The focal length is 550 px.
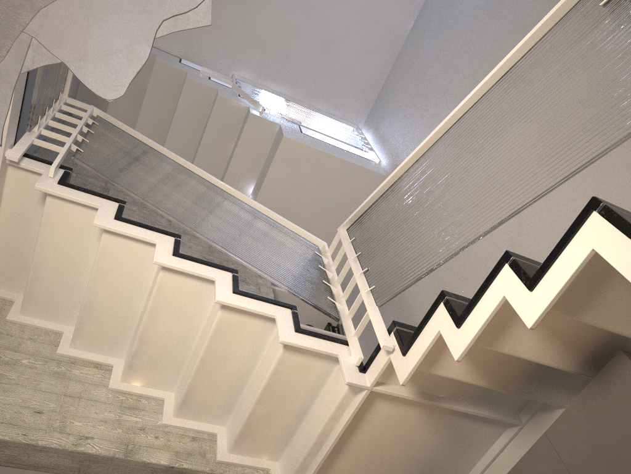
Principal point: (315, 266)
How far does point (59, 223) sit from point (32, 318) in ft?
2.07

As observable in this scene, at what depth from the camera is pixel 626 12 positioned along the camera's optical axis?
5.04 feet

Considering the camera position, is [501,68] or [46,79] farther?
[46,79]

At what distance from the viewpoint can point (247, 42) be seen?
533 centimetres

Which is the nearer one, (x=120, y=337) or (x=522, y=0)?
(x=120, y=337)

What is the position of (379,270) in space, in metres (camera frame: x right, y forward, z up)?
(0.29, 2.48, -0.01)

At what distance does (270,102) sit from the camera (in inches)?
205

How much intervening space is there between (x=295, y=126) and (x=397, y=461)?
3305mm

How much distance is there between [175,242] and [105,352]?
0.82m

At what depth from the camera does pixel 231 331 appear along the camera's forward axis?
2594 millimetres

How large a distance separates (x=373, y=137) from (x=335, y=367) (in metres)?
3.52

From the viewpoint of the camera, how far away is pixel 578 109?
1600mm

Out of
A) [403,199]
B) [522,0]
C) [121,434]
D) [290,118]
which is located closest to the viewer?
[403,199]

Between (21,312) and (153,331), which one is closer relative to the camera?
(153,331)

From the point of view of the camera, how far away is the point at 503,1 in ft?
13.2

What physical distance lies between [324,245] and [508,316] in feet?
4.97

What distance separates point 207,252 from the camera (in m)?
4.38

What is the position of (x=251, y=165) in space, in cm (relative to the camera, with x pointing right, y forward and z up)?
(-59, 507, 94)

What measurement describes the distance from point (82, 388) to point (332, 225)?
2972mm

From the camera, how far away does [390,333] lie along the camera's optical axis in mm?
2334

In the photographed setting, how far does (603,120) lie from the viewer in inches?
59.1

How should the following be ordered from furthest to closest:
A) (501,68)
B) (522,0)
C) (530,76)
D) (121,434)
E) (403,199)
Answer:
(522,0), (121,434), (403,199), (501,68), (530,76)

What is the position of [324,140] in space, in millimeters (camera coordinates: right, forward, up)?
(116, 7104, 1646)
